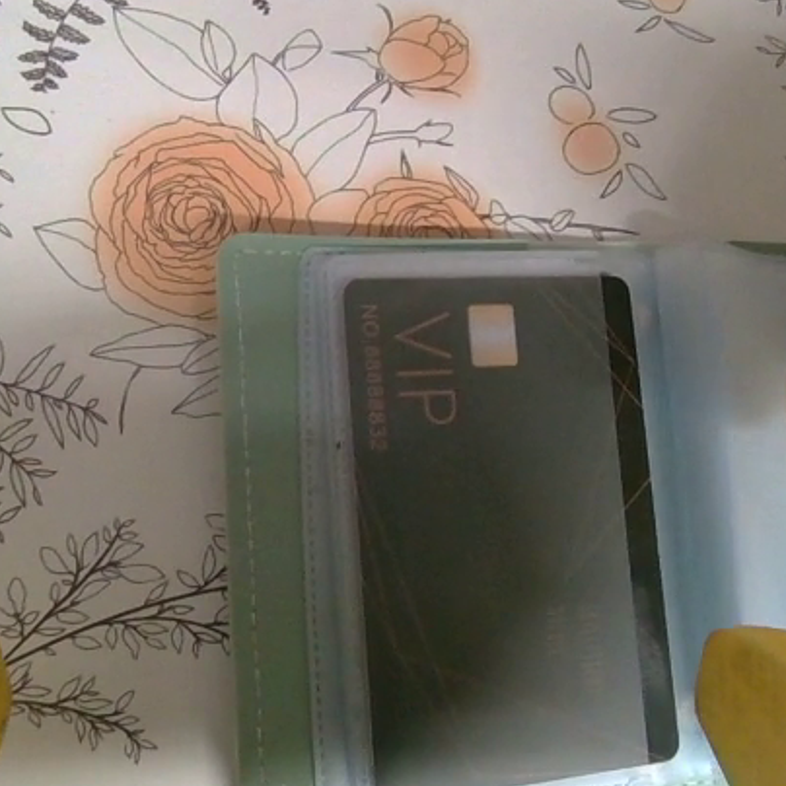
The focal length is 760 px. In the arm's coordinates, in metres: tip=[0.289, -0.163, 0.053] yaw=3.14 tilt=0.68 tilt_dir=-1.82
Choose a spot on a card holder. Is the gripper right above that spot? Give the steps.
Card holder: pixel (259, 553)
Spot straight below the gripper: (345, 630)
Error right in the image ≈ -0.014 m
Error up in the image ≈ 0.013 m
Image right, in the arm's axes = (cos(yaw), sin(yaw)) = (cos(3.14), sin(3.14)) = (-1.000, 0.002)
Image up, in the arm's axes = (-sin(yaw), cos(yaw)) = (-0.002, -1.000)
Move = error right * image right + error up * image up = -0.014 * (-1.000, 0.002) + 0.013 * (-0.002, -1.000) = (0.014, -0.013) m
Target = tip + move = (0.289, -0.163) + (0.014, -0.013) = (0.303, -0.176) m
Length of the move = sqrt(0.014^2 + (-0.013)^2) = 0.019 m
Lined up (within 0.02 m)? 0.019 < 0.02, so yes
